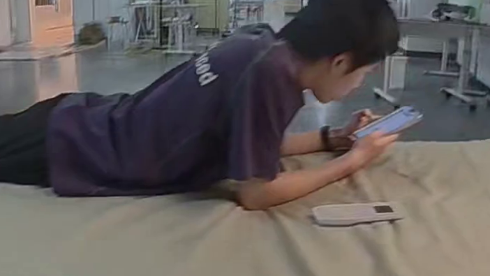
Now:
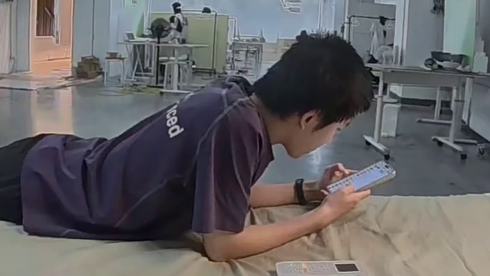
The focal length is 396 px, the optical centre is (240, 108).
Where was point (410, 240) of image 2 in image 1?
[438, 182]
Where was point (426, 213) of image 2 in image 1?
[451, 157]
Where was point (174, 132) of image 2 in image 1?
[207, 79]
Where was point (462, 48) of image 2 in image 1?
[468, 0]
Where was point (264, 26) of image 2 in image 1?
out of view
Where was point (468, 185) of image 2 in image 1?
[478, 136]
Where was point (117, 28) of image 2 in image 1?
out of view
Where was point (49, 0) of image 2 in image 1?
out of view
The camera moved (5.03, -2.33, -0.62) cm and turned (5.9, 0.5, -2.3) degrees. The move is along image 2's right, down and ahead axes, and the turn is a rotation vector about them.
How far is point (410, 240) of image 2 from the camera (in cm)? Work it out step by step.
In image 1: (438, 182)
Lens distortion: too large to triangulate
Depth ~ 74.2 cm
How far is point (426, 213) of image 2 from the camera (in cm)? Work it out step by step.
In image 1: (451, 157)
Lens distortion: too large to triangulate
Depth ~ 87.5 cm
